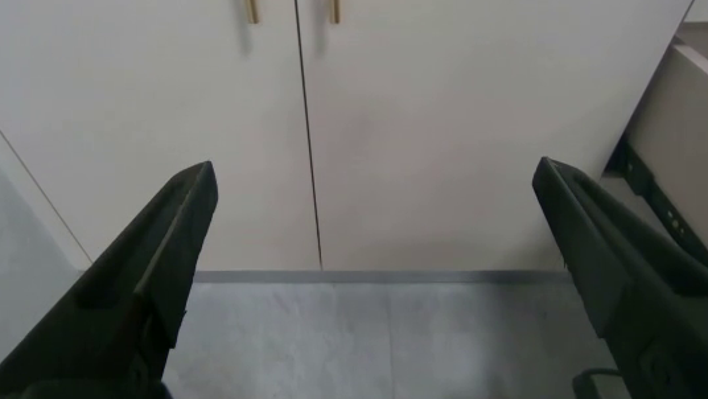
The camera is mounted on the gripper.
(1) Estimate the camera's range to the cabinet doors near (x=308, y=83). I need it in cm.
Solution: 50.3
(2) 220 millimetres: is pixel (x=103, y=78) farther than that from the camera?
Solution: Yep
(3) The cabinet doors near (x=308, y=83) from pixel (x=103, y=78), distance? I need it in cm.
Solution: 23.3
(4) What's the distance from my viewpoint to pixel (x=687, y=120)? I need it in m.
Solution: 0.485
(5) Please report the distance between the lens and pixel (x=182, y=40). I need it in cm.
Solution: 45.8
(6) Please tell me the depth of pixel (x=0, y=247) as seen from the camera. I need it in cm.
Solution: 57.9
